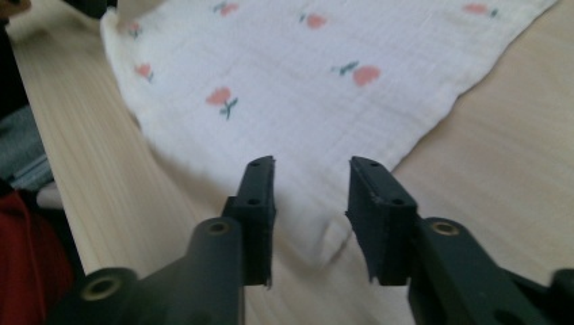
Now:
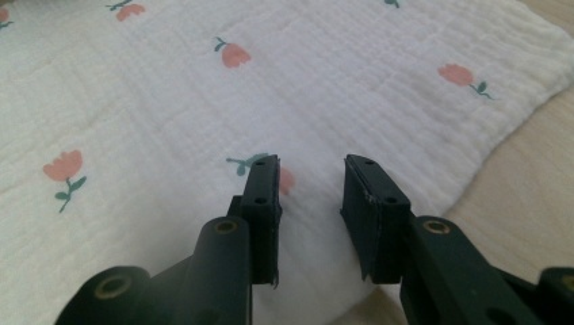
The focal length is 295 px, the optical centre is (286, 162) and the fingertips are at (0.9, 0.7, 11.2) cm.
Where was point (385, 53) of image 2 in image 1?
[422, 4]
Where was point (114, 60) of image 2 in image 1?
[229, 35]
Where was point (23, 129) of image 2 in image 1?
[181, 81]
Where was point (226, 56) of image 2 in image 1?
[310, 21]
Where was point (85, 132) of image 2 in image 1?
[225, 78]
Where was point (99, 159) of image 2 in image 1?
[241, 89]
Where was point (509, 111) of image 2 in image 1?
[516, 22]
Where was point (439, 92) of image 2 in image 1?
[464, 20]
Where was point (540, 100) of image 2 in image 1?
[537, 13]
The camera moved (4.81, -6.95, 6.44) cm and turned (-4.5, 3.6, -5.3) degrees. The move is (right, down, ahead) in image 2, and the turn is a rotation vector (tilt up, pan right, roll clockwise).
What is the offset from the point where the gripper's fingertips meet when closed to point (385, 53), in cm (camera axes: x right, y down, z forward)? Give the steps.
Same point in image 1: (422, 4)
Lens distortion: small
With the camera's turn undone = (422, 4) rotated by (4.5, -3.6, 5.3) degrees = (421, -9)
Shift in y = -9 - 53 = -62 px
Pixels from centre = -9 - 162 = -171 px
Depth = (focal length · move down - pixels from centre · move ahead) / shift = (295 · (-6.95) - (-171) · 6.44) / (-62) = (-2050.25 - (-1101.24)) / (-62) = -949.01 / (-62) = 15.3 cm
Right of the camera = (x - centre x) · depth / focal length = (385 - 286) · 15.3 / 295 = 5.1 cm
Down from the camera = (y - centre y) · depth / focal length = (53 - 162) · 15.3 / 295 = -5.7 cm
From the fingertips = (right, down, depth) - fingertips = (5.1, -5.7, 15.3) - (0.9, 0.7, 11.2) = (4.2, -6.4, 4.1) cm
Is that point where the fingertips would close? no
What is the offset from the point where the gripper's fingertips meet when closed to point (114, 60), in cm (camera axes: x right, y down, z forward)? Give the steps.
Same point in image 1: (229, 35)
Lens distortion: small
With the camera's turn undone = (229, 35) rotated by (4.5, -3.6, 5.3) degrees = (221, -1)
Shift in x = 221 - 114 = 107 px
Pixels from centre = 221 - 286 = -65 px
Depth = (focal length · move right - pixels from centre · move ahead) / shift = (295 · 4.81 - (-65) · 6.44) / 107 = (1418.95 - (-418.6)) / 107 = 1837.55 / 107 = 17.2 cm
Right of the camera = (x - centre x) · depth / focal length = (114 - 286) · 17.2 / 295 = -10.0 cm
Down from the camera = (y - centre y) · depth / focal length = (60 - 162) · 17.2 / 295 = -5.9 cm
From the fingertips = (right, down, depth) - fingertips = (-10.0, -5.9, 17.2) - (0.9, 0.7, 11.2) = (-10.9, -6.6, 6.0) cm
Is that point where the fingertips would close? no
